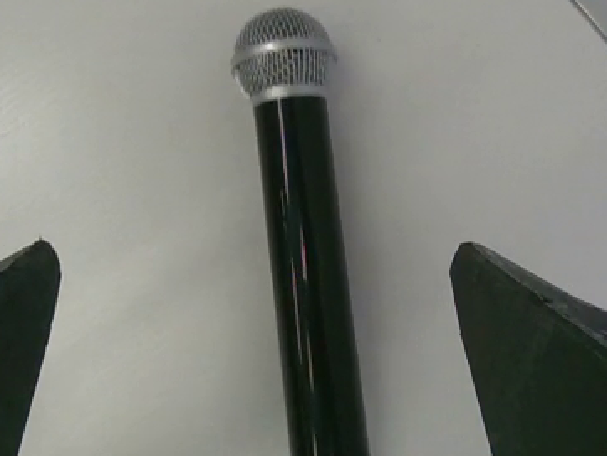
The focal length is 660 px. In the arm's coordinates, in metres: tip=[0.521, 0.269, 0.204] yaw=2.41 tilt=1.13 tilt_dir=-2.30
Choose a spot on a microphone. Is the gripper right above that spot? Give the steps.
Microphone: at (282, 57)
Going straight down, the gripper lands at: (257, 304)
Offset right in the picture ~ 0.010 m
Offset up in the picture ~ 0.107 m
Picture right, in the arm's axes = (cos(yaw), sin(yaw)) = (cos(2.41), sin(2.41)) = (-0.744, 0.668)
Picture up, in the arm's axes = (-sin(yaw), cos(yaw)) = (-0.668, -0.744)
Move = offset right * picture right + offset up * picture up = 0.010 * (-0.744, 0.668) + 0.107 * (-0.668, -0.744) = (-0.079, -0.073) m
Goal = tip + move = (0.521, 0.269) + (-0.079, -0.073) = (0.442, 0.196) m
Distance to move = sqrt((-0.079)**2 + (-0.073)**2) = 0.108 m
Lined up (within 0.02 m)? 0.108 >= 0.02, so no
